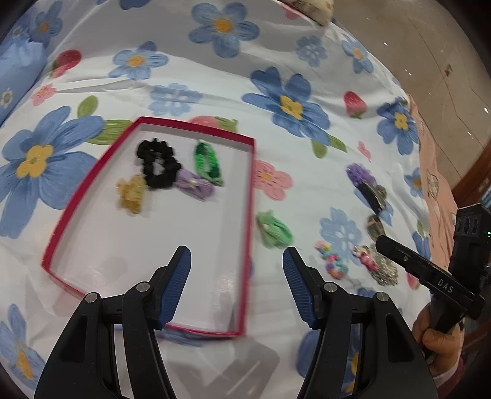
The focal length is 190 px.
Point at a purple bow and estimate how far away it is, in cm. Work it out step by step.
Location: (195, 186)
Endpoints: (176, 176), (212, 194)
Span in pixels = √((212 - 176)² + (194 - 176)²) = 40 px
Real span ≈ 5.2 cm
Distance from the camera = focal length × real span / span in pixels = 190 × 5.2 / 40 = 24.7 cm
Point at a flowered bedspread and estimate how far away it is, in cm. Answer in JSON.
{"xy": [253, 68], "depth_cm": 41.5}
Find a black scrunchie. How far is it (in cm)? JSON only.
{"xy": [152, 150], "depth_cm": 25.2}
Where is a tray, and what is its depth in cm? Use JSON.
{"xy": [101, 248], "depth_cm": 16.4}
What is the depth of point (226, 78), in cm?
40.9
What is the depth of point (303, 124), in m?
0.45
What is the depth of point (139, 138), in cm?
27.6
